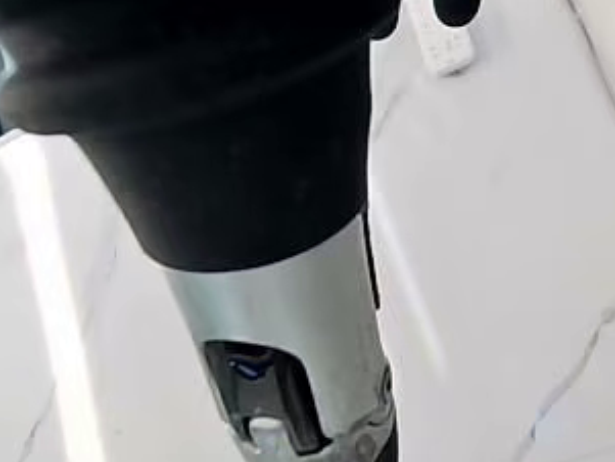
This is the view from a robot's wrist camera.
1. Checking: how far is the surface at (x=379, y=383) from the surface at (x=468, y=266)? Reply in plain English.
My estimate is 0.762 m.
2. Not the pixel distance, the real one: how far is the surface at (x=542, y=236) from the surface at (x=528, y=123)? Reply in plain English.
I'd say 0.154 m.
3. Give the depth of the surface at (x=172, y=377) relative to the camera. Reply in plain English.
Roughly 0.957 m from the viewpoint.
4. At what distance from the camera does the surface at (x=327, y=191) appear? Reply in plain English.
Roughly 0.061 m.
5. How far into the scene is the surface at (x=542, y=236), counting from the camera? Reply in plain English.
The surface at (x=542, y=236) sits about 0.790 m away.
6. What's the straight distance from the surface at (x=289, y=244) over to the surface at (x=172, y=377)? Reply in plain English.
Approximately 0.939 m.
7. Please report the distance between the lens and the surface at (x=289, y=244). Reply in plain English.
Approximately 0.065 m.
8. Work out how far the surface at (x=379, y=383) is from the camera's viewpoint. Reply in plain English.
It's about 0.091 m away.
